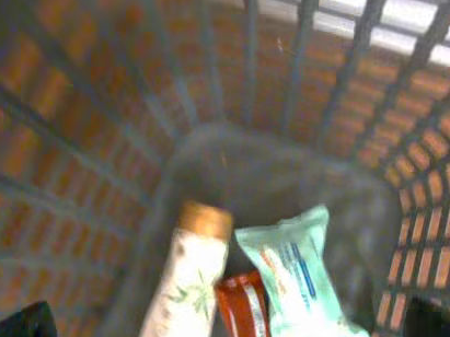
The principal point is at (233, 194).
From the gripper's fingertips, what is the position of the mint-green wipes pack, in inches? Axes: x right, y down, z forward.
2.4, 1.7, 7.9
Quick one: the red packet relative to the gripper fingertips, in inches, axes x right, y down, z forward?
0.6, 2.9, 8.1
